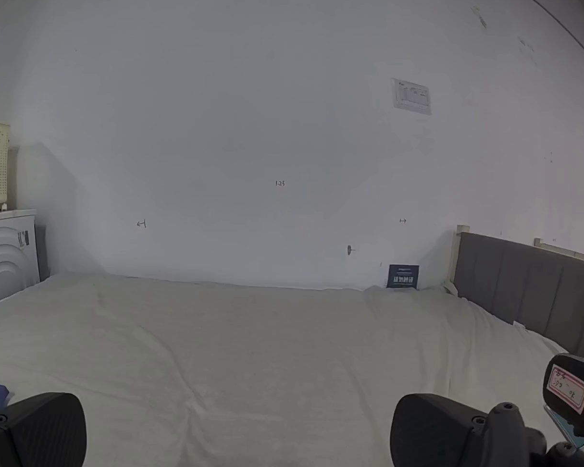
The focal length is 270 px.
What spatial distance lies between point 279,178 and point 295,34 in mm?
756

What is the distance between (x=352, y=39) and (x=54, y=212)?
182.0 cm

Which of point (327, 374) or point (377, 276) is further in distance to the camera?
point (377, 276)

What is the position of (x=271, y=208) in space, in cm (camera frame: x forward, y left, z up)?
(122.4, 9.0, 11.3)

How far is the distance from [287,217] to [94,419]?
1.057m

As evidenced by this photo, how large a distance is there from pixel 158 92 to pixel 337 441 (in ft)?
4.773

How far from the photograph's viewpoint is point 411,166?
1.285 metres

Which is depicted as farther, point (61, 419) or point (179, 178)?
point (179, 178)

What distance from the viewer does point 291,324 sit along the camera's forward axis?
0.803 meters

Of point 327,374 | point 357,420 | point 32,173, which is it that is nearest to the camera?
point 357,420

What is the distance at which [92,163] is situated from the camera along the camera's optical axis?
1.097 meters

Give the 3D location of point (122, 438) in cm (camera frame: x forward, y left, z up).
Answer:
(27.9, 24.5, -31.5)

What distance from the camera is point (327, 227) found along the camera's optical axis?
4.143 feet

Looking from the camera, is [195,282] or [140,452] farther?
[195,282]

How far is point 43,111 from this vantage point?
3.330ft

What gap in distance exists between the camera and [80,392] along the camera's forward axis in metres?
0.341

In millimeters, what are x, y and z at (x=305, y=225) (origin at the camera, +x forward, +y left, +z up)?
(1249, -62, 36)

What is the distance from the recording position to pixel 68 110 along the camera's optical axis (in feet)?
3.423

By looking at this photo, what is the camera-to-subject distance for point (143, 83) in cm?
109.1

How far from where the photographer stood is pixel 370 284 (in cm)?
131.2

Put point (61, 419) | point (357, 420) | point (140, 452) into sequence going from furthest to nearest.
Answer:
point (357, 420)
point (140, 452)
point (61, 419)

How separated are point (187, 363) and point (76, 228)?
1.117 m

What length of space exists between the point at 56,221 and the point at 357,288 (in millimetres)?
1620
